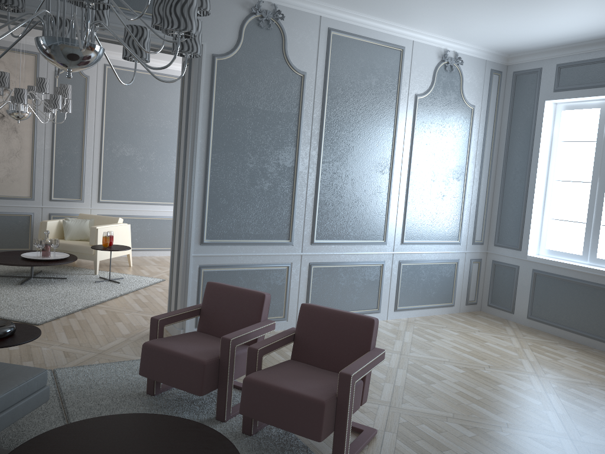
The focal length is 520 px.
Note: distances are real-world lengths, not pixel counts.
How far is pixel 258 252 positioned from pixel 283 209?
41 centimetres

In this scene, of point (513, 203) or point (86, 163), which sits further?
point (86, 163)

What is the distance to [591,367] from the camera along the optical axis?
4.15 metres

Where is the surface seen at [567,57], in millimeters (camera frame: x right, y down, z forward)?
(2521, -1523, 4984)

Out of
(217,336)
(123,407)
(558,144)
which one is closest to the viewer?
(123,407)

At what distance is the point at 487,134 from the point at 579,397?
2.89m

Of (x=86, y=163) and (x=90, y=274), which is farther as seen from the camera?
(x=86, y=163)

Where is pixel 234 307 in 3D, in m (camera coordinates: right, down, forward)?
(-0.41, 0.54, 3.16)

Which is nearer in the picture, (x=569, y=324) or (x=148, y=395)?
(x=148, y=395)

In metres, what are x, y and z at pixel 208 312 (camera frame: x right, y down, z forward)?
(-0.58, 0.59, 3.25)

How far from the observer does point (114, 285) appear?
219 inches

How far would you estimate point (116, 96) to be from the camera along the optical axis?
704 cm

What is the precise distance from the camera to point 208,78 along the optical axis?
3.92 m

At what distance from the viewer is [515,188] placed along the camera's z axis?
5439 millimetres

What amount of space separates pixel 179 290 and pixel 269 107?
5.25 ft

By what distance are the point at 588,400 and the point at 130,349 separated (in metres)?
3.16

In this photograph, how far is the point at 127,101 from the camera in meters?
7.12

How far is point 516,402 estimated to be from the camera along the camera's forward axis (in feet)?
11.0

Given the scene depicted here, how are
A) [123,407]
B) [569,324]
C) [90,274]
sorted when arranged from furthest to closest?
[90,274] > [569,324] > [123,407]

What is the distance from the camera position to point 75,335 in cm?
396

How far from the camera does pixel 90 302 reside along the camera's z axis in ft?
15.9

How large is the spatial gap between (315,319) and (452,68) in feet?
11.0

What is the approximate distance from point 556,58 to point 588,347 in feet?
8.98
